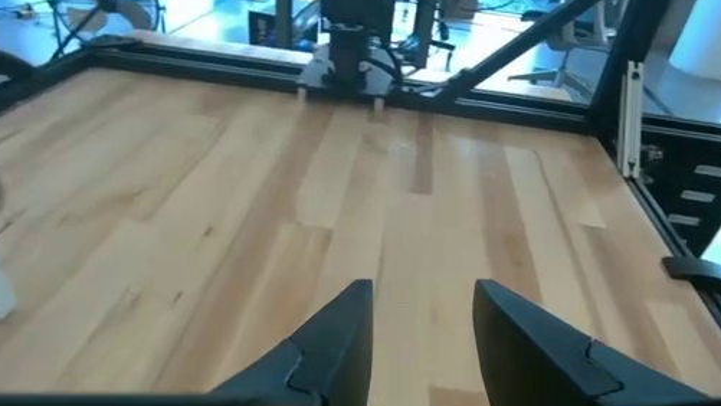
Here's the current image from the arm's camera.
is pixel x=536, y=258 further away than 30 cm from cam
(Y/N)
Y.

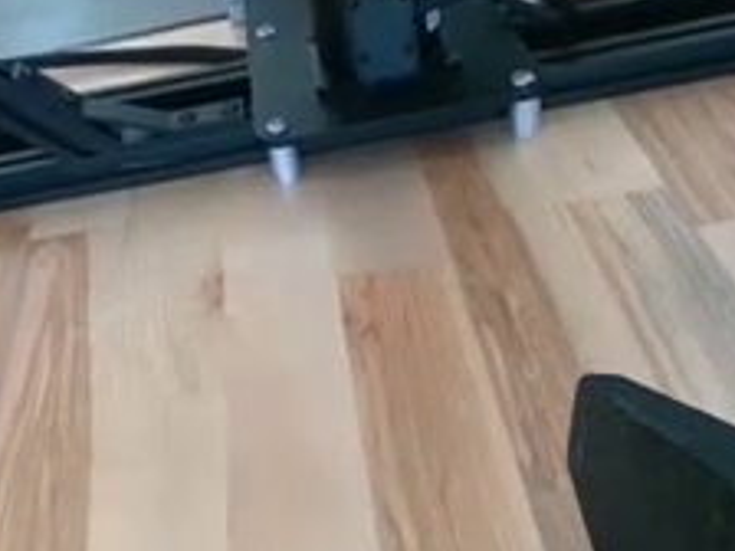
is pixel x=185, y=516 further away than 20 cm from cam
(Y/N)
Y.

